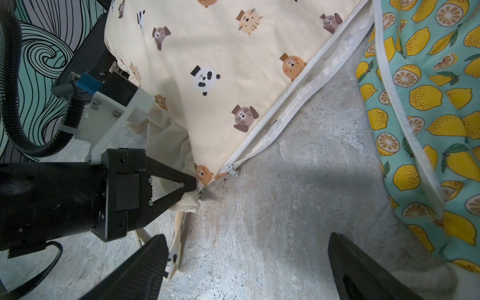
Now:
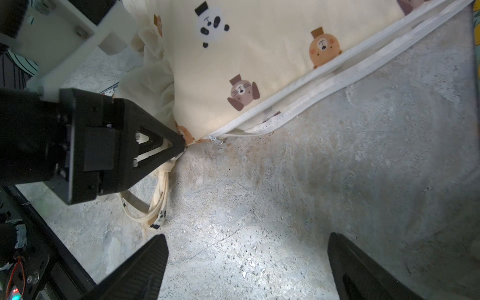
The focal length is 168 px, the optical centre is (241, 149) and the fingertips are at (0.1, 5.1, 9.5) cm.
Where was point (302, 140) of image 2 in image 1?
[249, 196]
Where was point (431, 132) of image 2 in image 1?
[347, 177]
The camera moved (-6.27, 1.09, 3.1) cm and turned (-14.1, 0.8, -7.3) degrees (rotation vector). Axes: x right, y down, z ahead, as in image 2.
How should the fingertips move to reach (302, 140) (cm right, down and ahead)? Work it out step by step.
Same point in image 1: (249, 196)
Lens distortion: small
Without the rotation = (249, 196) rotated by (14.1, -0.8, 7.3) degrees = (243, 154)
Parallax in x = 243 − 302 = -59 px
Pixels from centre = 243 − 241 = 2 px
Depth = (focal length × move right − pixels from centre × move ahead) ÷ parallax = (168 × (-6.27) − 2 × 3.1) ÷ (-59) = (-1053.36 − 6.2) ÷ (-59) = -1059.56 ÷ (-59) = 18.0 cm
Right of the camera ≈ 6.5 cm
Down from the camera ≈ -0.8 cm
From the fingertips = (right, down, depth) − fingertips = (6.5, -0.8, 18.0) − (0.1, 5.1, 9.5) = (6.4, -5.9, 8.5) cm
Between the fingers? no
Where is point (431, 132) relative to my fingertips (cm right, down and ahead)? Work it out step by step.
Same point in image 1: (347, 177)
Lens distortion: small
Without the rotation = (347, 177) rotated by (14.1, -0.8, 7.3) degrees = (340, 148)
Parallax in x = 340 − 431 = -91 px
Pixels from centre = 340 − 241 = 99 px
Depth = (focal length × move right − pixels from centre × move ahead) ÷ parallax = (168 × (-6.27) − 99 × 3.1) ÷ (-91) = (-1053.36 − 306.9) ÷ (-91) = -1360.26 ÷ (-91) = 14.9 cm
Right of the camera ≈ 16.9 cm
Down from the camera ≈ -1.3 cm
From the fingertips = (right, down, depth) − fingertips = (16.9, -1.3, 14.9) − (0.1, 5.1, 9.5) = (16.8, -6.4, 5.4) cm
Between the fingers? no
